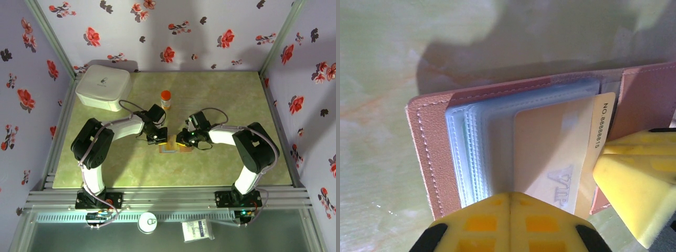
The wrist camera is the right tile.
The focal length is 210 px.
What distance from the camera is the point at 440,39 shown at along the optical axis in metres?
0.069

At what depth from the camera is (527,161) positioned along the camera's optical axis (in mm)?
88

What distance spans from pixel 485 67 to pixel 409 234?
0.279 ft

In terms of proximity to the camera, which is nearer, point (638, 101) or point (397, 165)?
point (397, 165)

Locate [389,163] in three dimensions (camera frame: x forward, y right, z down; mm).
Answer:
(79, -46, 14)

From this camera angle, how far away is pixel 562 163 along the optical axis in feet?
0.322

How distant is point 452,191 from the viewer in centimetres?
9.1

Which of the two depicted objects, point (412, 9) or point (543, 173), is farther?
point (543, 173)

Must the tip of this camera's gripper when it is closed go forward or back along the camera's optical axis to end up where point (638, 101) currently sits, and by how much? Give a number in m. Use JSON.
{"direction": "forward", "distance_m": 0.019}

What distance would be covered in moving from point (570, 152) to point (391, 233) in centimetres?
9.0

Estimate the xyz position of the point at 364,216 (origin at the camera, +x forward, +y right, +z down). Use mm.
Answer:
(83, -59, 37)

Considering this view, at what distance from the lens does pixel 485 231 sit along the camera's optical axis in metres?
0.061

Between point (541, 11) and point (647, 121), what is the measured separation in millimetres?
94

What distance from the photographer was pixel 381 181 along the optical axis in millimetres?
80

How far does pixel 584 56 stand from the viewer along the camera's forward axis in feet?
0.321

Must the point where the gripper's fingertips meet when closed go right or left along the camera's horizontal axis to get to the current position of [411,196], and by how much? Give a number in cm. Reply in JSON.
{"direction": "left", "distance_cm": 4.3}

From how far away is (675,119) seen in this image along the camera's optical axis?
14.2cm

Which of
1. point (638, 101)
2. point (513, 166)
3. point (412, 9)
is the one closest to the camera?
point (412, 9)

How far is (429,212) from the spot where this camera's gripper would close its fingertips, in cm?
4.0

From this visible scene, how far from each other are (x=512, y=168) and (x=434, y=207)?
0.133ft

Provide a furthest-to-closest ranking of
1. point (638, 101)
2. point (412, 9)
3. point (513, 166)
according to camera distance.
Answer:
1. point (638, 101)
2. point (513, 166)
3. point (412, 9)

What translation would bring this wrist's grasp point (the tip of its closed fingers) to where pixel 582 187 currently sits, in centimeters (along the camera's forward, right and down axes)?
(2.0, 4.1, 0.5)

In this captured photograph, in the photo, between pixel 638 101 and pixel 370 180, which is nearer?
pixel 370 180

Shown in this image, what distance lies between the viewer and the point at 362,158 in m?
0.074

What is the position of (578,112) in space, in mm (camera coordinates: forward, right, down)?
(90, 31, -6)

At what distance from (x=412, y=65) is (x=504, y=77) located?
3.4cm

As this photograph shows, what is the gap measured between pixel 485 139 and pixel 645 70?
0.093m
